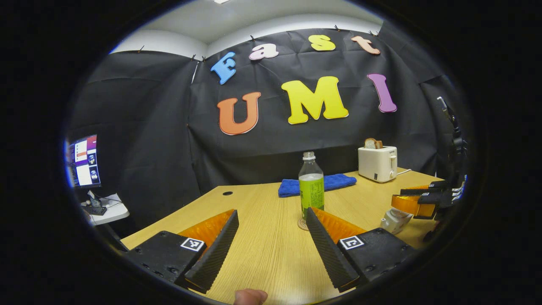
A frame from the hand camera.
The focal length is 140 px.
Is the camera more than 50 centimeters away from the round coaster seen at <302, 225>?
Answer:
No.
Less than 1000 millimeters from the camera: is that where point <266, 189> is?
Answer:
Yes.
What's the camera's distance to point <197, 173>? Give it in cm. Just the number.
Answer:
75.4
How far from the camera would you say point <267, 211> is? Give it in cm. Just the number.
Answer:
37.7
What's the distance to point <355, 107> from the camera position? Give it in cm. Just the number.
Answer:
57.9
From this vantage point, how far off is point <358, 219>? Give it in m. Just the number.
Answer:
0.238
